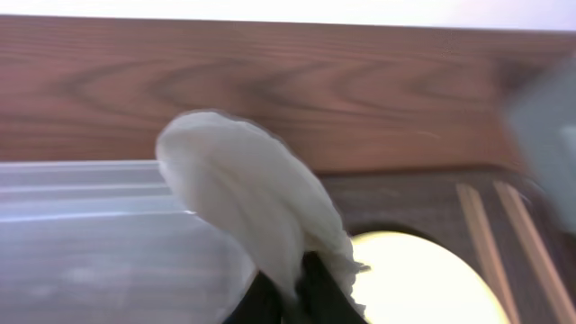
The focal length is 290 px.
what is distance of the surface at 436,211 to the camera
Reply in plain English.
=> About 11.8 inches.
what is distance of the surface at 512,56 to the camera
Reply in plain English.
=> About 16.3 inches.
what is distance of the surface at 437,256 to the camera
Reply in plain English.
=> About 10.5 inches.
